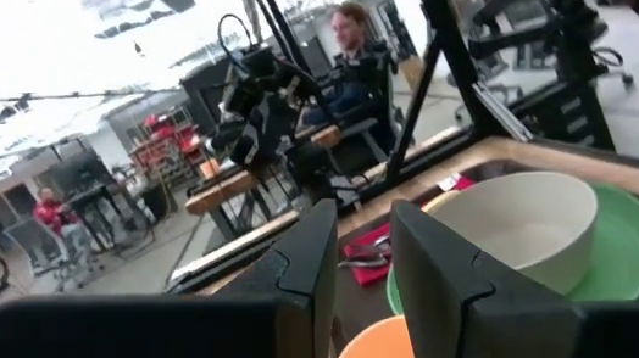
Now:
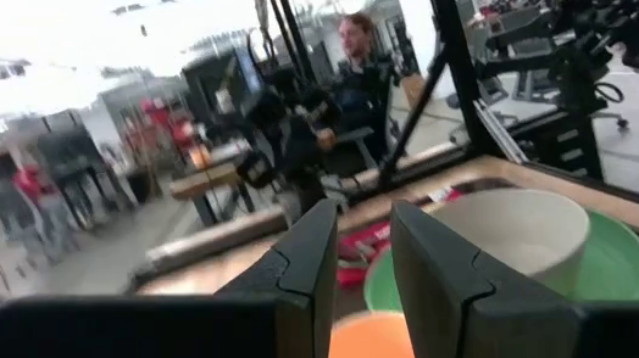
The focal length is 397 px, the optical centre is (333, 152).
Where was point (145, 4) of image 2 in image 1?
[135, 21]
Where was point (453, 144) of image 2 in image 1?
[457, 127]
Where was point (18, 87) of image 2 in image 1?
[24, 120]
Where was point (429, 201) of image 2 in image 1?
[439, 190]
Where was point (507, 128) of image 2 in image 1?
[510, 105]
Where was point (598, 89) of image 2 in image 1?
[596, 55]
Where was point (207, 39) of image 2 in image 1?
[202, 49]
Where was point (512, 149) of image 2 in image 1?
[516, 127]
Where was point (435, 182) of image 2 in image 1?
[443, 169]
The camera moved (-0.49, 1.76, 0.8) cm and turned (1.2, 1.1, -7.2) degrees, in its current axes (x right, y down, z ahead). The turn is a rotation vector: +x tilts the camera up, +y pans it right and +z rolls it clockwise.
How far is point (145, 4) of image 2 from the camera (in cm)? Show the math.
Match in image 1: (135, 21)
Lens distortion: small
Without the rotation = (135, 21) rotated by (-1.2, -1.1, 7.2) degrees = (144, 5)
Shift in x = 144 − 145 = -1 px, too small to triangulate
Depth ≈ 412.6 cm
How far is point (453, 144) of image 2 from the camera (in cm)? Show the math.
Match in image 1: (457, 127)
Lens distortion: small
Without the rotation = (457, 127) rotated by (-1.2, -1.1, 7.2) degrees = (450, 151)
Shift in y = 151 − 144 = 7 px, too small to triangulate
Depth ≈ 86.5 cm
